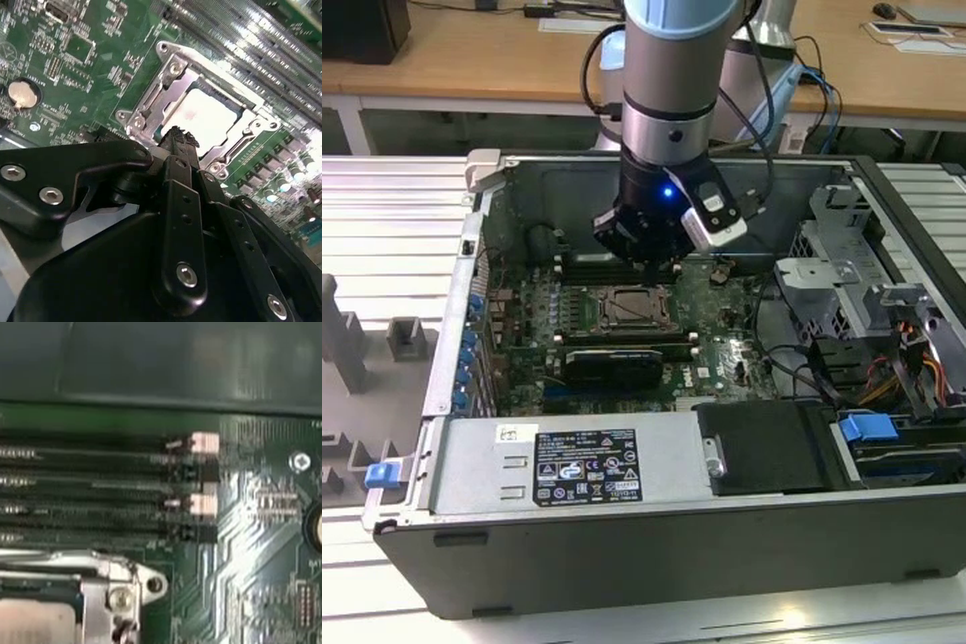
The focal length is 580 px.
Of pixel [312, 324] and pixel [189, 576], the more distant from the viewpoint is pixel [189, 576].
As the crow flies, pixel [189, 576] to pixel [70, 511] is 1.9 inches.
The distance from the camera to pixel [84, 490] is 8.0 inches.
